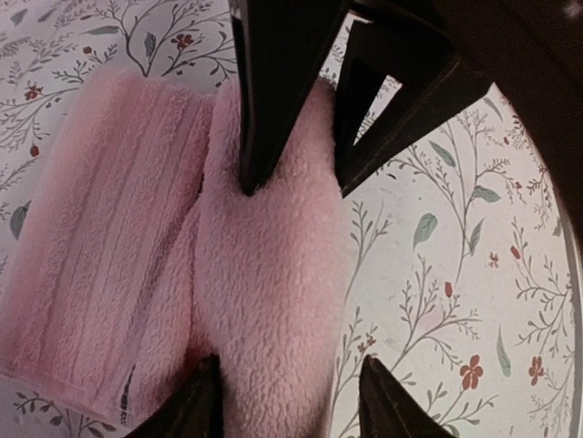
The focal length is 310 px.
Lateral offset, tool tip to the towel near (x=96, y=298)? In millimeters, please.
left 73 mm
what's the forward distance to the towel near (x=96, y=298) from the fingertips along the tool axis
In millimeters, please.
13 mm
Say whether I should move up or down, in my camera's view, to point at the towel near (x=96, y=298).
up
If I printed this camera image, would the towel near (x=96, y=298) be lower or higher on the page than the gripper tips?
higher
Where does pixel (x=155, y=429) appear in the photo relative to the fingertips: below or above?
below
